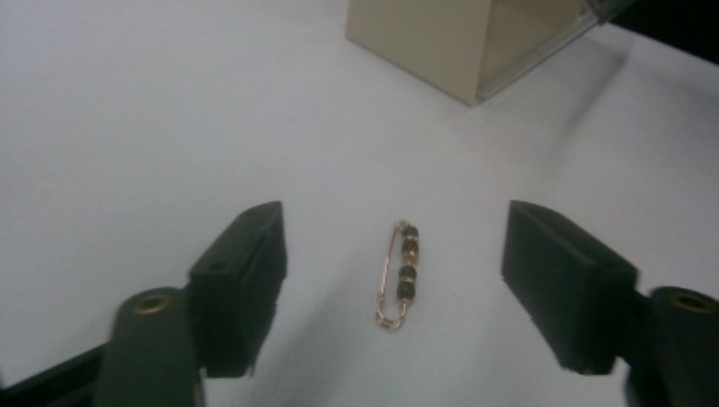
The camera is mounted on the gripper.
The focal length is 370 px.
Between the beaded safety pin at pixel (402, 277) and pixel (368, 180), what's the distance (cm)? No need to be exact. 6 centimetres
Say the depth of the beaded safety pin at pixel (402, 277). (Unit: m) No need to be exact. 0.16 metres
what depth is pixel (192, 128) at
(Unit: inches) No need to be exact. 8 inches
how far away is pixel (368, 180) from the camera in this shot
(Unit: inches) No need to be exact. 8 inches
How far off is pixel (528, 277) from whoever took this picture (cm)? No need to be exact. 9 centimetres
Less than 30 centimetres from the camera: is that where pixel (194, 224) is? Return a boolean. true
